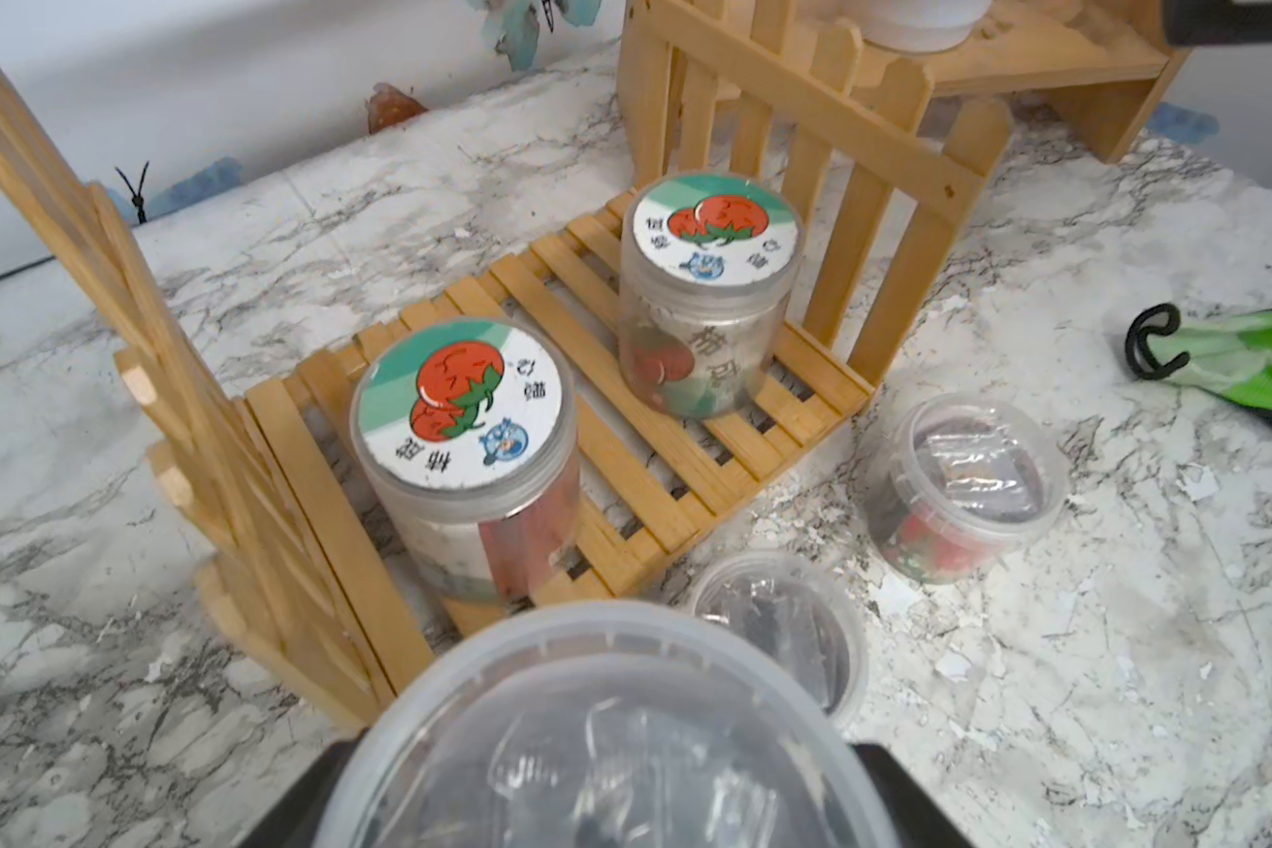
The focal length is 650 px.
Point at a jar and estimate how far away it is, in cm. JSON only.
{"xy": [464, 407], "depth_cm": 24.1}
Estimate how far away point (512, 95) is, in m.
0.559
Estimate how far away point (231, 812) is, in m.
0.261
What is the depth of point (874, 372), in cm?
35.3
